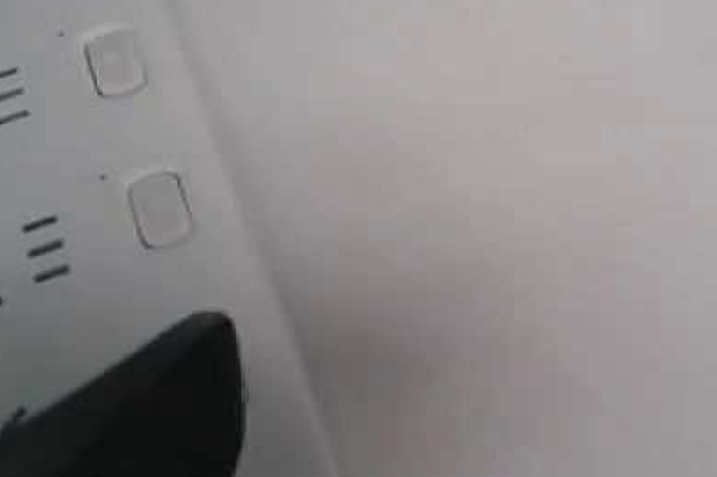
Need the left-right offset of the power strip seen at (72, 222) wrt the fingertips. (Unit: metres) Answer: 0.093 metres left
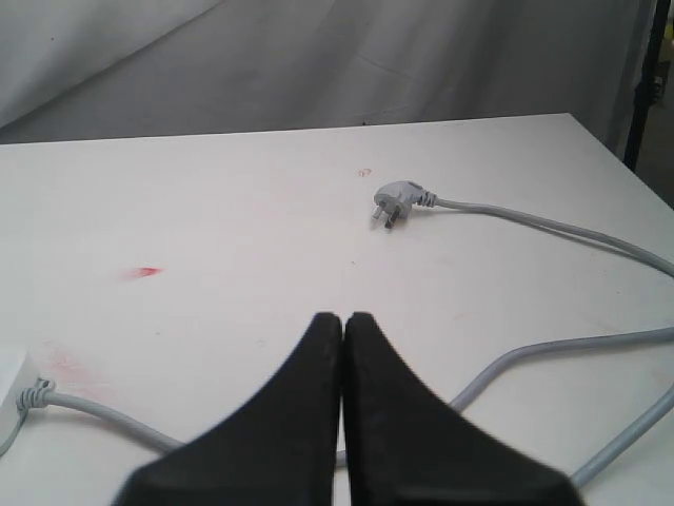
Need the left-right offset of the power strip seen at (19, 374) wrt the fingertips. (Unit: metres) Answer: 0.193 metres left
